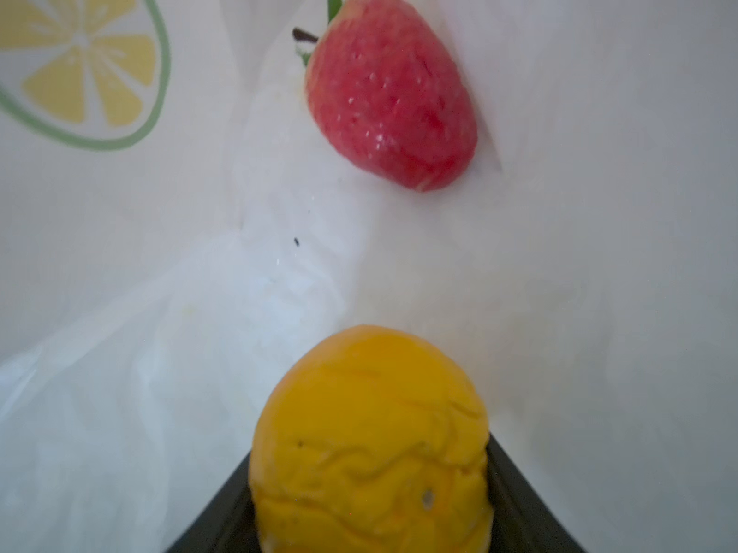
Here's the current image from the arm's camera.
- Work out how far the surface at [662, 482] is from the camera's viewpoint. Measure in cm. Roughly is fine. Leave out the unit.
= 9
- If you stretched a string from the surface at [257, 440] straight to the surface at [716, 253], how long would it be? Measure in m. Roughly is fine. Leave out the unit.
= 0.13
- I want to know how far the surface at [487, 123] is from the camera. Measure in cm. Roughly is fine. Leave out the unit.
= 11
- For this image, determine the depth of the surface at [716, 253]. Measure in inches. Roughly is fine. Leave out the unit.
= 3
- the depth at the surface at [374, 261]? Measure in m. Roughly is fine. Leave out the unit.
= 0.14
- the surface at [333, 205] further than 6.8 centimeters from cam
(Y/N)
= Y.
